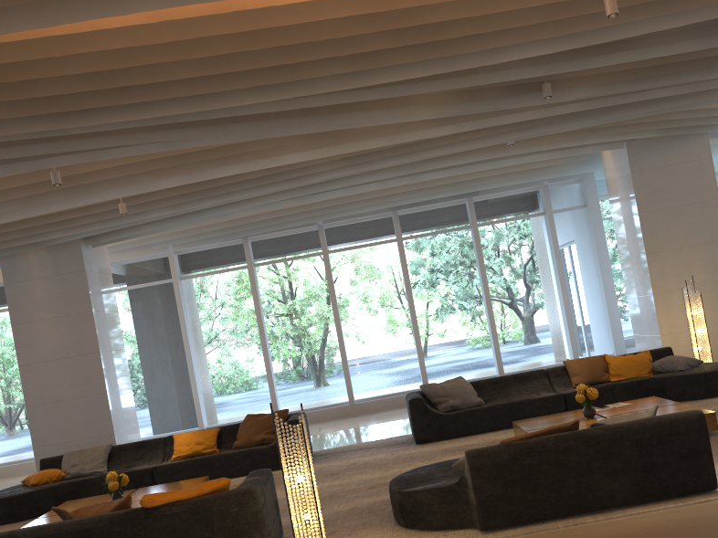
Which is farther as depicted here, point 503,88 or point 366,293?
point 366,293

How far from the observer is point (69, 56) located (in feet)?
19.8

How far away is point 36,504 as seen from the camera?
9.44 metres

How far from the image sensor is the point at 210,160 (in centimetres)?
914

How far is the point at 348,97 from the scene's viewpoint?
7151 millimetres

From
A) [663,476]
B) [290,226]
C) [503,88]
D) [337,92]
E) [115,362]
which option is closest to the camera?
[663,476]

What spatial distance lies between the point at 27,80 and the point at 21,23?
1662 mm

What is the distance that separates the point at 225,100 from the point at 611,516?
4312 millimetres

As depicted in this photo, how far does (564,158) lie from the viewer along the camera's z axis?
1380cm

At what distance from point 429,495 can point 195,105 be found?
141 inches

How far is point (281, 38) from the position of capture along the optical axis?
20.4ft

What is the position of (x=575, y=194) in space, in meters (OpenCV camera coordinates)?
(3.98, -1.37, 14.92)

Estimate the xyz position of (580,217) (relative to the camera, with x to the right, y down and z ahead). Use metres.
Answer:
(4.06, -0.93, 14.89)

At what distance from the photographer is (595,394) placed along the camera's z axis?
26.5 ft

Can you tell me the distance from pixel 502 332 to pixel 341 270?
318cm

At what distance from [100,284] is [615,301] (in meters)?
8.87

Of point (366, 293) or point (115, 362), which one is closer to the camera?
point (115, 362)

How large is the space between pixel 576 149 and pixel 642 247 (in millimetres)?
1807

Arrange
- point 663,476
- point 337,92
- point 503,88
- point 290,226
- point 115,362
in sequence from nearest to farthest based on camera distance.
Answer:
point 663,476, point 337,92, point 503,88, point 115,362, point 290,226

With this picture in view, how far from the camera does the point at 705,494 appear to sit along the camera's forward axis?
5439 mm

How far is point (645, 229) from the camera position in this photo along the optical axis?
12193mm

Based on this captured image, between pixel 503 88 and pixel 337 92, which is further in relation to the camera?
pixel 503 88

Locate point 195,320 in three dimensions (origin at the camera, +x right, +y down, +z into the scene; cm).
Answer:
(-299, 94, 1487)
